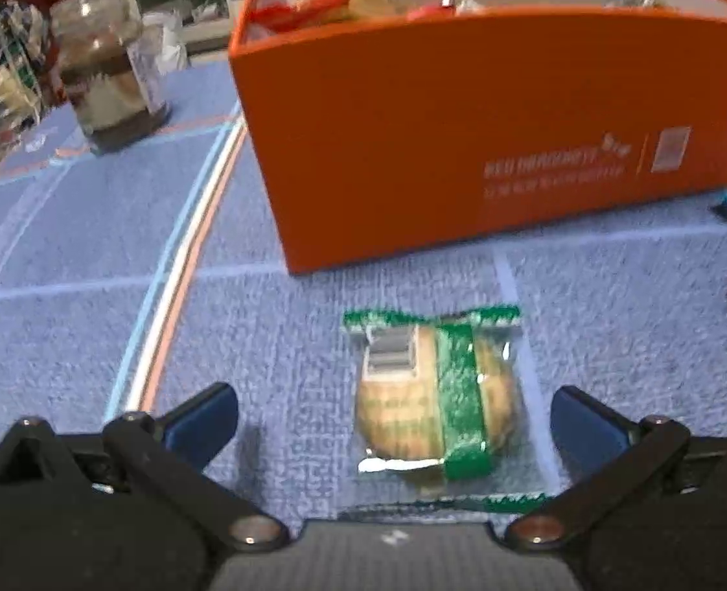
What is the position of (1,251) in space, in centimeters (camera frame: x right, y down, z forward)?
(-26.2, -2.7, 27.5)

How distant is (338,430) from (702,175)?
0.726ft

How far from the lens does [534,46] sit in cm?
14.7

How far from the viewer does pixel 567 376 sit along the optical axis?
0.530 feet

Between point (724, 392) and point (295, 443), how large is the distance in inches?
6.29

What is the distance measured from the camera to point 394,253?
21.5cm

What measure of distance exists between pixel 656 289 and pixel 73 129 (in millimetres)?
497

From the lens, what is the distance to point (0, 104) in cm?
94.9

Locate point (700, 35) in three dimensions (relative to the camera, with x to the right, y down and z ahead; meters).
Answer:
(0.140, -0.109, 0.144)

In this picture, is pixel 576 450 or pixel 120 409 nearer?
pixel 576 450

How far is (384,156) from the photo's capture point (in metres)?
0.174

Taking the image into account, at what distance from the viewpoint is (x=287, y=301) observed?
20.6cm

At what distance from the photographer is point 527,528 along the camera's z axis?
6.1 centimetres

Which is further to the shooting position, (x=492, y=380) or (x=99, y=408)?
(x=99, y=408)

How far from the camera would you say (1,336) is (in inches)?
8.54

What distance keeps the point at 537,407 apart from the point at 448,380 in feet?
0.122

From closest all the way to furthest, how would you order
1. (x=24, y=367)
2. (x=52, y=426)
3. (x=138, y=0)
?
(x=52, y=426), (x=24, y=367), (x=138, y=0)

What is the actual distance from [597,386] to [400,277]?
9.3cm

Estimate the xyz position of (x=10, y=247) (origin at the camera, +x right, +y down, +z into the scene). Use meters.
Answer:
(-0.255, -0.030, 0.277)

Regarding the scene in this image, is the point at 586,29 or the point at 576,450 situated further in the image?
the point at 586,29

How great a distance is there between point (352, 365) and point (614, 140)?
5.75 inches

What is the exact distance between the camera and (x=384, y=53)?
0.473 feet

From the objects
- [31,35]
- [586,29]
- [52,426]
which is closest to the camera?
[586,29]
